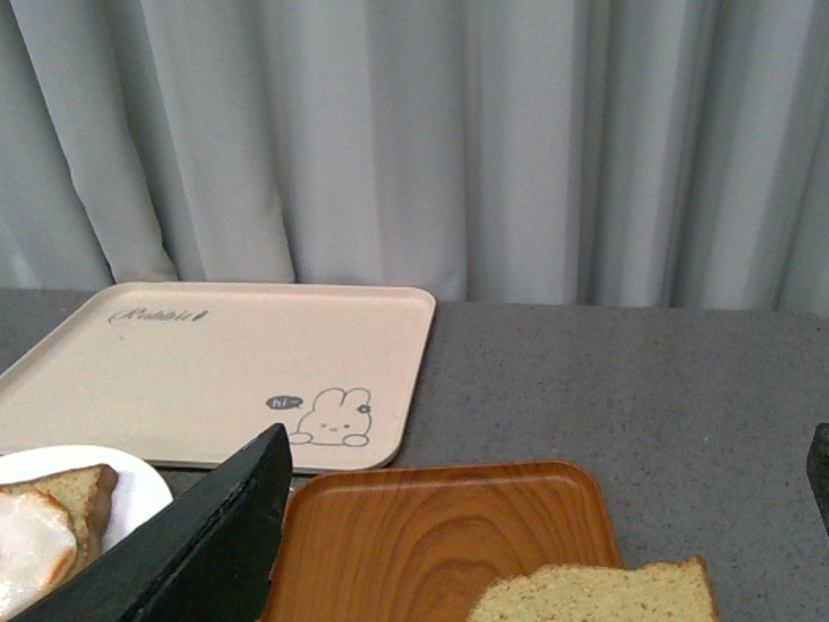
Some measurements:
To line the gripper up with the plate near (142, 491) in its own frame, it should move 23.7 cm to the left and 25.0 cm down.
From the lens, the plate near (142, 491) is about 41.5 cm away.
